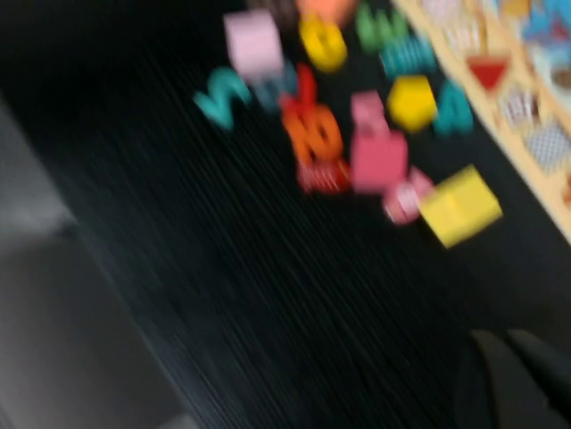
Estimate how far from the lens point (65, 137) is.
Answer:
42.3cm
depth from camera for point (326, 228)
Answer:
40.6cm
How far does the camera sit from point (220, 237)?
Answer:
40.8cm
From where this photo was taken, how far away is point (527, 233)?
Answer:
40.3cm
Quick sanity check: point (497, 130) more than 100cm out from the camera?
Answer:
No
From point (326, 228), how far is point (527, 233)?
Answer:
14.8cm
